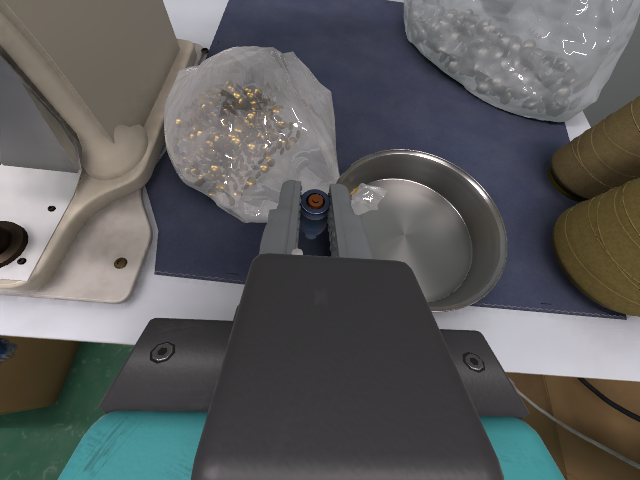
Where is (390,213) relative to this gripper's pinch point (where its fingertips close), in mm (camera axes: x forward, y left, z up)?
(90, -71, -3)

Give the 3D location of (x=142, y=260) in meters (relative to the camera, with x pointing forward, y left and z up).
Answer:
(0.223, 0.148, -0.017)

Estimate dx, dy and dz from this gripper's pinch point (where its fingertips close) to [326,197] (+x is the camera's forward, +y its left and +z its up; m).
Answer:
(-0.017, -0.007, -0.004)

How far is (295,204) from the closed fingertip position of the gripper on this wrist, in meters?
0.03

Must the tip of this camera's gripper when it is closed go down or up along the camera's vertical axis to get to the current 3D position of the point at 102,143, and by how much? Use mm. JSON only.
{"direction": "up", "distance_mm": 51}

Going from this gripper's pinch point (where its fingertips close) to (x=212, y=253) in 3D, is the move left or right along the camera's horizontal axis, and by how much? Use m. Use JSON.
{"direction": "left", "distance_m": 0.091}

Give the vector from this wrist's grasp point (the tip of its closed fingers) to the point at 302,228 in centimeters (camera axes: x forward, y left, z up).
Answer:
(-0.1, 0.7, -2.1)

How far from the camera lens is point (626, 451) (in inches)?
18.10

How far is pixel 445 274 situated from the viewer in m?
0.23

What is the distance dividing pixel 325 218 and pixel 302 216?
0.044ft

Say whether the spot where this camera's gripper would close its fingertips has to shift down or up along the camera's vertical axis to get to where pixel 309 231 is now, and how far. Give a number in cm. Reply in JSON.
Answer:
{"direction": "down", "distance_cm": 2.3}

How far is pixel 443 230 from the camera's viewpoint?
254 mm

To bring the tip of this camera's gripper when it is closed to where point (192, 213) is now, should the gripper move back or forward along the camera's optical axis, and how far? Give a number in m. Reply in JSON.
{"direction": "forward", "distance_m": 0.084}

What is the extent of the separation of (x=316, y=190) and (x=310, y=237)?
38mm

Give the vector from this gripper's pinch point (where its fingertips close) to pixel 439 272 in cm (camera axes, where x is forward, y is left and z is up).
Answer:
(6.9, -10.8, -5.7)

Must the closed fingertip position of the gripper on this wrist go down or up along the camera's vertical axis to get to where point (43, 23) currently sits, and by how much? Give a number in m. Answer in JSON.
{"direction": "up", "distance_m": 0.100}

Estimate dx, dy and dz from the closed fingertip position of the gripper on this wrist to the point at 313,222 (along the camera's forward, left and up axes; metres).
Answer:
(-0.014, 0.000, -0.018)

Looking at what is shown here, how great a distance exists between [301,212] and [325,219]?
0.01m

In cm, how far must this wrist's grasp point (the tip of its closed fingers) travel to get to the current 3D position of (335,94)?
23.1

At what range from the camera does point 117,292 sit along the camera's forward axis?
20.9 centimetres
